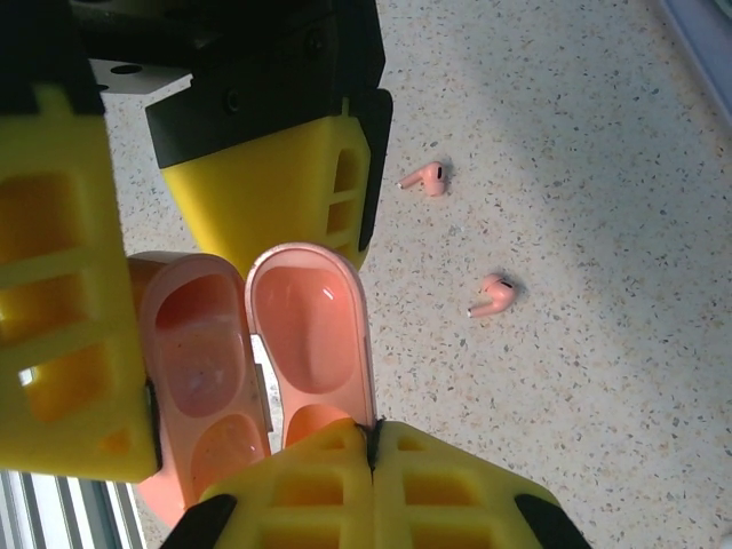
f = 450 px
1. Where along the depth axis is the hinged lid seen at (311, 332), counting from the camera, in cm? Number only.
8.3
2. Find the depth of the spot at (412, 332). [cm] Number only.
28.9
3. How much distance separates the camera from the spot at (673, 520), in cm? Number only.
23.9
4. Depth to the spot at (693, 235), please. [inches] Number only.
10.3
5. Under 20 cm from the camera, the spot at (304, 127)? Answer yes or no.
Yes
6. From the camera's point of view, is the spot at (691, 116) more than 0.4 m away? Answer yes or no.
No
